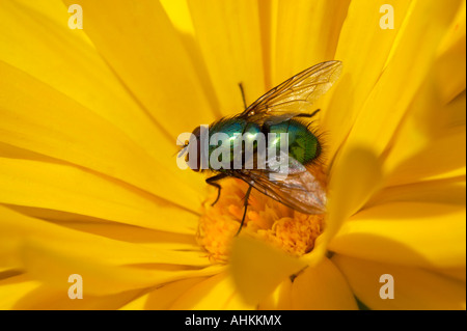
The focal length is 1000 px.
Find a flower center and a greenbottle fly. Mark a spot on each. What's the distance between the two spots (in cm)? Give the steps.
Flower center: pixel (254, 223), depth ≈ 6.9 cm
Greenbottle fly: pixel (278, 121), depth ≈ 6.6 cm
Gap in the image plane ≈ 0.7 cm
Depth gap = 6.9 − 6.6 = 0.3 cm
Total distance = √(gap in the image plane² + depth gap²) = √(0.7² + 0.3²) = 0.8 cm
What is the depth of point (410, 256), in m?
0.05
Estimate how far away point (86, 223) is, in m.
0.07
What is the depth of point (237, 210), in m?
0.07
